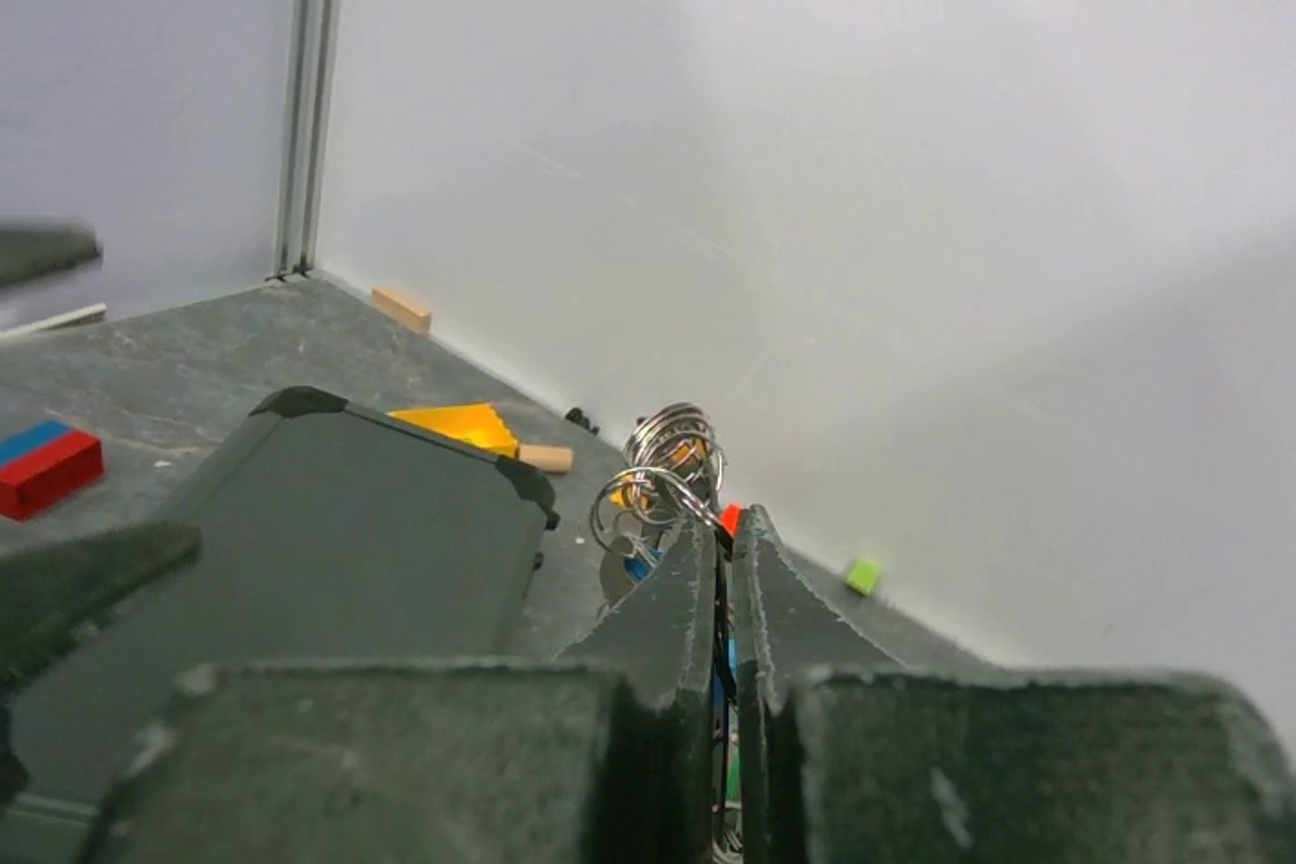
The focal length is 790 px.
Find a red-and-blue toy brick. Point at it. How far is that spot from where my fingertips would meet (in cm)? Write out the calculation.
Where the fingertips would meet: at (727, 520), depth ≈ 15.0 cm
Red-and-blue toy brick: at (37, 464), depth ≈ 51.6 cm
Ahead = object depth - fingertip depth = 51.6 - 15.0 = 36.6 cm
Right of the fingertips ≈ -46.3 cm
Down from the fingertips ≈ 0.5 cm
Straight-line distance = √(ahead² + right² + down²) = √(36.6² + (-46.3)² + 0.5²) = 59.0 cm
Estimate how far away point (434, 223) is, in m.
0.85
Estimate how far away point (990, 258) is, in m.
0.66
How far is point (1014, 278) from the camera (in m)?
0.65
